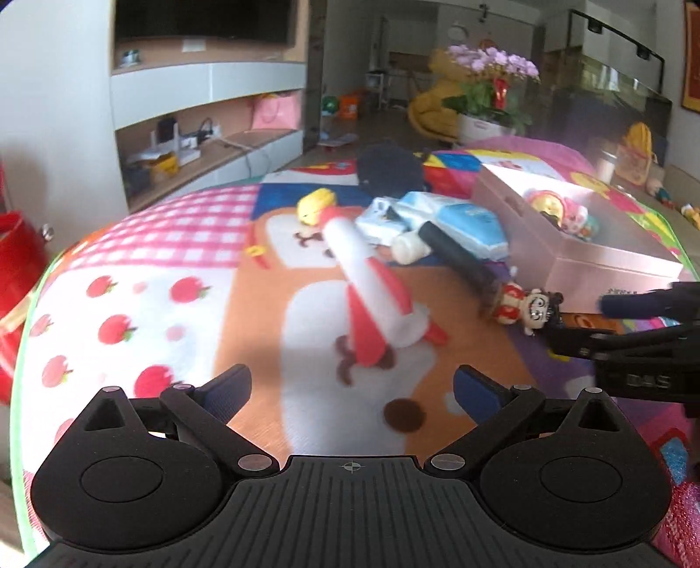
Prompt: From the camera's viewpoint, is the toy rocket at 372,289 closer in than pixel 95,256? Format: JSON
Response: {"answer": true}

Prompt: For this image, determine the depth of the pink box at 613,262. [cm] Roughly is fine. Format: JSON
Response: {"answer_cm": 21}

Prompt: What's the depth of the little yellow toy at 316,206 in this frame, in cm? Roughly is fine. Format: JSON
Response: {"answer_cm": 31}

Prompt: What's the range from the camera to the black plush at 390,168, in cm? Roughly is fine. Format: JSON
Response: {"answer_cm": 36}

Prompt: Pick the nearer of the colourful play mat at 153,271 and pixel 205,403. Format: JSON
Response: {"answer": "pixel 205,403"}

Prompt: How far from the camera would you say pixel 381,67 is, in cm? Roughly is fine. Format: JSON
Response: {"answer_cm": 494}

